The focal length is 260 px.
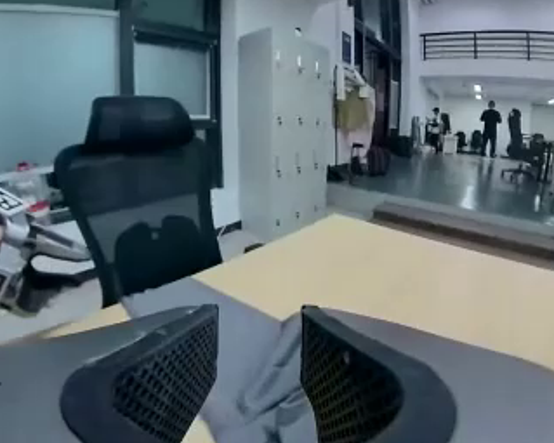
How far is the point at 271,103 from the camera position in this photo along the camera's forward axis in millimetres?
1926

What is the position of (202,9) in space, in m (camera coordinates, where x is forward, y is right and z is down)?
(2.041, -0.730, -2.105)

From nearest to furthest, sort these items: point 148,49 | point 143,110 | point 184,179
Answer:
point 143,110 < point 184,179 < point 148,49

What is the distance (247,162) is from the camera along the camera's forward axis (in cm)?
230.2

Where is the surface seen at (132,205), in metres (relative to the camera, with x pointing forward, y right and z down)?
(0.731, -0.439, -0.039)

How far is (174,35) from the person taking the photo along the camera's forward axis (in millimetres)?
1817

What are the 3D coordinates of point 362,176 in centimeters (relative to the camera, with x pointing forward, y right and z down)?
(365.6, 123.0, -62.9)

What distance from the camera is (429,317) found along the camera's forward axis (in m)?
0.417

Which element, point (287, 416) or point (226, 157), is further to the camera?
point (226, 157)

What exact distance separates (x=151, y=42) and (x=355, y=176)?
3030mm

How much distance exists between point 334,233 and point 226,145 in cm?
197.6

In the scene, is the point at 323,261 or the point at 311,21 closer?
the point at 323,261

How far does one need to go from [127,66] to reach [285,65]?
1.282m

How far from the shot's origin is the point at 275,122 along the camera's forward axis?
198.9cm

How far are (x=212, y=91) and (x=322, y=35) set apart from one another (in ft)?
5.680

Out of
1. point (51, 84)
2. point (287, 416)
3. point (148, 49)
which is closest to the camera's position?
point (287, 416)

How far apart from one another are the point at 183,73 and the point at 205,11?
29.66 inches

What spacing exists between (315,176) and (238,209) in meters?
0.833

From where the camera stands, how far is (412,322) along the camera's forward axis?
41.1 centimetres

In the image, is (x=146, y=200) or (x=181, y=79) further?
(x=181, y=79)

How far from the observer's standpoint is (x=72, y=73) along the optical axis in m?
1.419

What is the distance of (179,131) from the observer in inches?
31.00

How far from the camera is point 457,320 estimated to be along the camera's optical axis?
0.401 metres
